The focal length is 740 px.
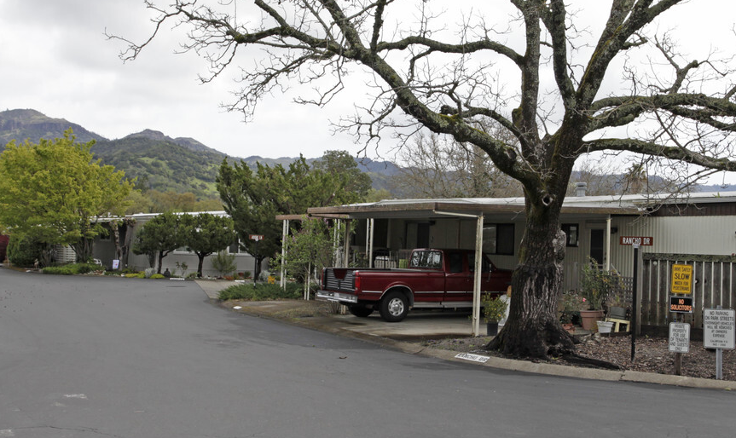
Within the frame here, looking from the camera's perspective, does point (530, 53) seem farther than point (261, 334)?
No

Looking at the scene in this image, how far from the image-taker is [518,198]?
72.7ft

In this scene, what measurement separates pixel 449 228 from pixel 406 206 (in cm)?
769

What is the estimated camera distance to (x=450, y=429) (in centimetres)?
735

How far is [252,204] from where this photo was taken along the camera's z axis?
111 ft

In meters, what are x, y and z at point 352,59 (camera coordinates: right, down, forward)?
(-0.24, -2.58, 11.90)

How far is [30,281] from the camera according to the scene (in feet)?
110

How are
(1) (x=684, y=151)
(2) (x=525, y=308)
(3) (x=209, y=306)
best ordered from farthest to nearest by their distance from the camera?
(3) (x=209, y=306)
(2) (x=525, y=308)
(1) (x=684, y=151)

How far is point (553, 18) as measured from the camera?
38.0ft

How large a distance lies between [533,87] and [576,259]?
25.6 ft

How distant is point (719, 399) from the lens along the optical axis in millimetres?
9384

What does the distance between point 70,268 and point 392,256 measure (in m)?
23.0

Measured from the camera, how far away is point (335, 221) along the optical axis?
23.0 meters

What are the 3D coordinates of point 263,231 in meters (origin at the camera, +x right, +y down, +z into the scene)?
(-4.57, 0.53, 32.89)

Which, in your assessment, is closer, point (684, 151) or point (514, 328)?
point (684, 151)

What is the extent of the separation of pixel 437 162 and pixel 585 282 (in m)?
24.3

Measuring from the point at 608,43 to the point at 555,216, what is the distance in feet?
10.1

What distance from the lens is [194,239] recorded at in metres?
38.9

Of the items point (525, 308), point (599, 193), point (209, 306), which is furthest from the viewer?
point (599, 193)

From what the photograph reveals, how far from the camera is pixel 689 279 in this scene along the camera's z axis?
1124 cm

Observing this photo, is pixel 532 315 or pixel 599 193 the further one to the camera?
pixel 599 193

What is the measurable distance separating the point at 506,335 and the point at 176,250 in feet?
107

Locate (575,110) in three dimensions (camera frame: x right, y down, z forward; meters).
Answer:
(3.39, -1.78, 11.86)
